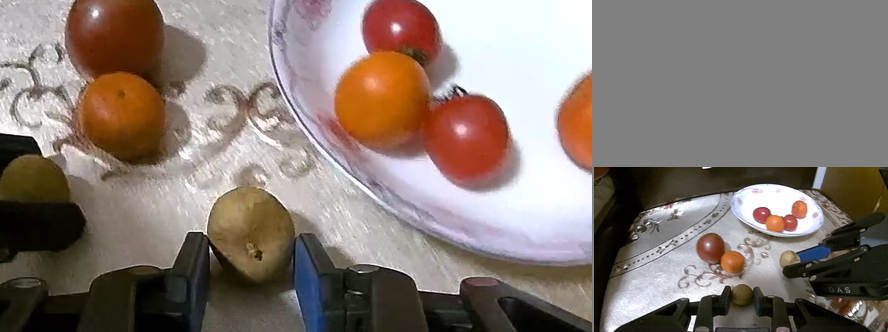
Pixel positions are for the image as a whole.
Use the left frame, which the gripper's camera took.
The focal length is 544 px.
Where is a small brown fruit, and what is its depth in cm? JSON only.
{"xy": [33, 180], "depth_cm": 16.3}
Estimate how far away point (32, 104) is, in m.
0.21
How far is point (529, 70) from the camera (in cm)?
19.9
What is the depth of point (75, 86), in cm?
21.8
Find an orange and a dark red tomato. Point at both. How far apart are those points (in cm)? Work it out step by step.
Orange: at (121, 114), depth: about 18.1 cm
Dark red tomato: at (115, 29), depth: about 19.1 cm
Gap in the image plane: about 3.2 cm
Depth gap = 19.1 - 18.1 = 1.0 cm
Distance = sqrt(gap in the image plane^2 + depth gap^2) = sqrt(3.2^2 + 1.0^2) = 3.4 cm
